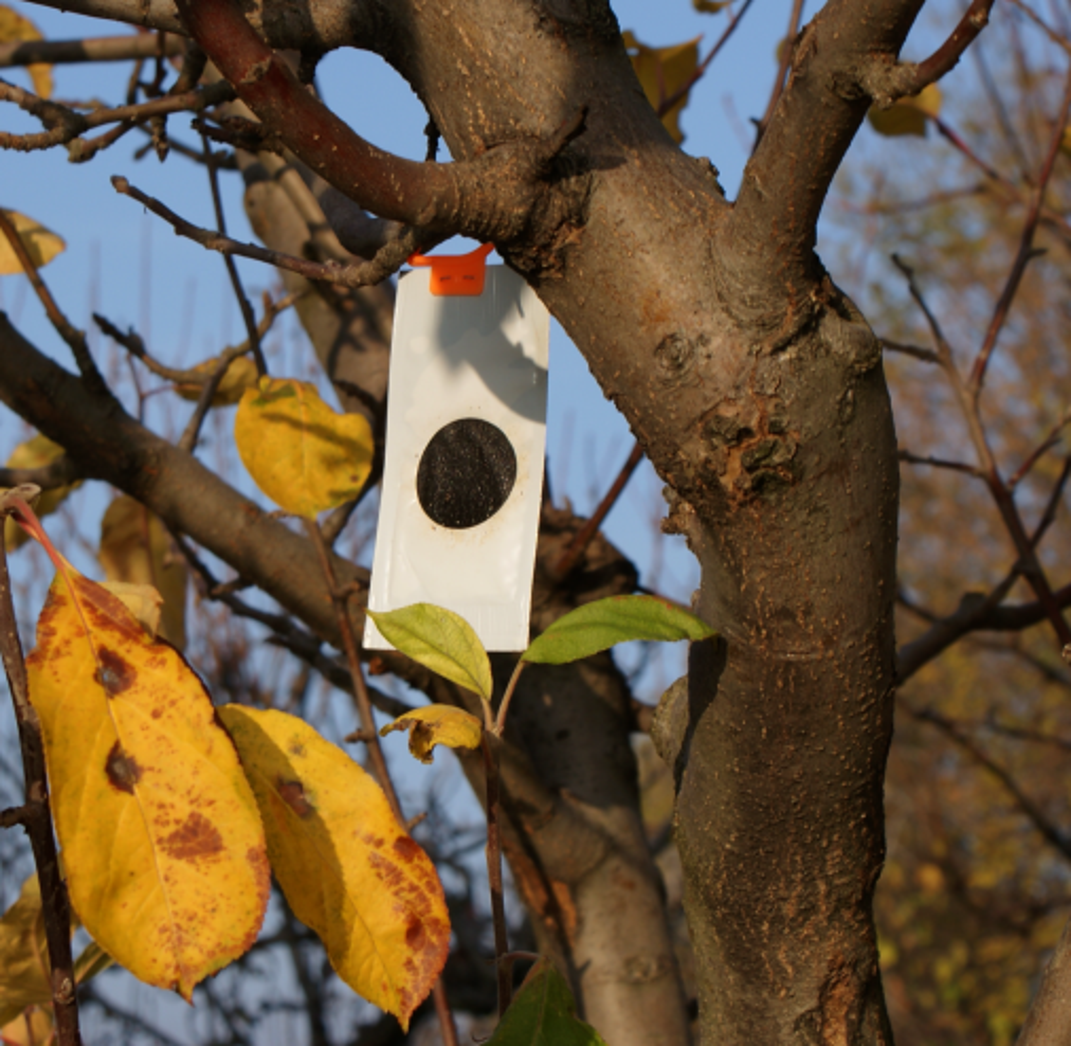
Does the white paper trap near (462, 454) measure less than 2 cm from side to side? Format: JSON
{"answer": false}
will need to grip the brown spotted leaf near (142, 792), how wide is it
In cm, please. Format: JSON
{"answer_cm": 3.8}
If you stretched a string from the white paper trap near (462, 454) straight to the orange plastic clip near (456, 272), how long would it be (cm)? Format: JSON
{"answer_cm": 5.2}
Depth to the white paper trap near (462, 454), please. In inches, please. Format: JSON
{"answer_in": 16.2}
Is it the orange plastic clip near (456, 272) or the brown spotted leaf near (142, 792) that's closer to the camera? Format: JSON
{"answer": "brown spotted leaf"}
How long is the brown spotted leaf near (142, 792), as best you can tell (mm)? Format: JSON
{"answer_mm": 92}
